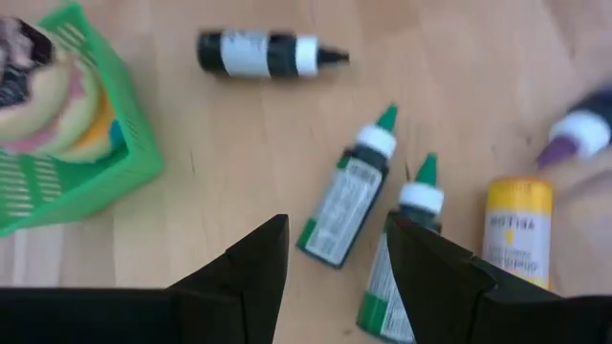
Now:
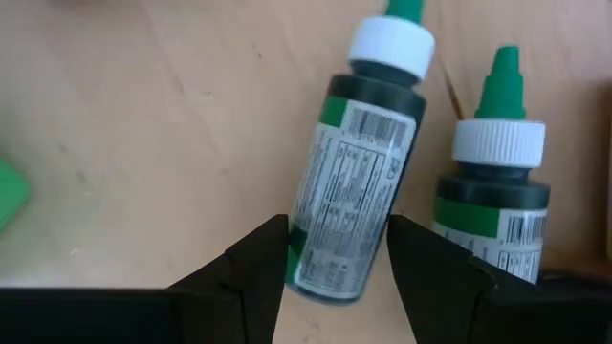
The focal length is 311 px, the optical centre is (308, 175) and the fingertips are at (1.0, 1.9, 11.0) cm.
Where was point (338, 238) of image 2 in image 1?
[333, 223]
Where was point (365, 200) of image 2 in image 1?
[351, 207]
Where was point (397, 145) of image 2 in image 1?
[371, 184]
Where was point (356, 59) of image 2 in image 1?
[357, 141]
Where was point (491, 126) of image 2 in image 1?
[420, 186]
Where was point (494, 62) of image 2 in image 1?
[426, 159]
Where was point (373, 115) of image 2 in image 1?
[361, 167]
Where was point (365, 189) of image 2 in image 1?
[352, 202]
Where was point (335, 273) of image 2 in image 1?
[328, 244]
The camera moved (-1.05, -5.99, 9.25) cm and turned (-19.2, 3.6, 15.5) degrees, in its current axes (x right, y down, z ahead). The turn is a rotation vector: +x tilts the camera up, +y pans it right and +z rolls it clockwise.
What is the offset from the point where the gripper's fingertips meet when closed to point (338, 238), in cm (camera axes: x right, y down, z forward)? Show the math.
In image 1: (333, 223)
Lens distortion: small
With the camera's turn undone = (333, 223) rotated by (19.2, -3.6, -15.5) degrees = (311, 113)
Disparity in y = 113 - 238 = -125 px
Pixels from centre = 113 - 175 = -62 px
Depth = (focal length · move down - pixels from centre · move ahead) / disparity = (311 · (-5.99) - (-62) · 9.25) / (-125) = (-1862.89 - (-573.5)) / (-125) = -1289.39 / (-125) = 10.3 cm
Right of the camera = (x - centre x) · depth / focal length = (338 - 308) · 10.3 / 311 = 1.0 cm
Down from the camera = (y - centre y) · depth / focal length = (238 - 175) · 10.3 / 311 = 2.1 cm
From the fingertips = (right, down, depth) - fingertips = (1.0, 2.1, 10.3) - (1.0, 1.9, 11.0) = (0.0, 0.2, -0.7) cm
Would closing now pinch that exact spot? yes
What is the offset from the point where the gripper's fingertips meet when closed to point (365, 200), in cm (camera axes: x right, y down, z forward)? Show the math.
In image 1: (351, 207)
Lens distortion: small
With the camera's turn undone = (351, 207) rotated by (19.2, -3.6, -15.5) degrees = (325, 92)
Disparity in y = 92 - 200 = -108 px
Pixels from centre = 92 - 175 = -83 px
Depth = (focal length · move down - pixels from centre · move ahead) / disparity = (311 · (-5.99) - (-83) · 9.25) / (-108) = (-1862.89 - (-767.75)) / (-108) = -1095.14 / (-108) = 10.1 cm
Right of the camera = (x - centre x) · depth / focal length = (365 - 308) · 10.1 / 311 = 1.9 cm
Down from the camera = (y - centre y) · depth / focal length = (200 - 175) · 10.1 / 311 = 0.8 cm
From the fingertips = (right, down, depth) - fingertips = (1.9, 0.8, 10.1) - (1.0, 1.9, 11.0) = (0.9, -1.1, -0.9) cm
Would closing now pinch that exact spot? maybe
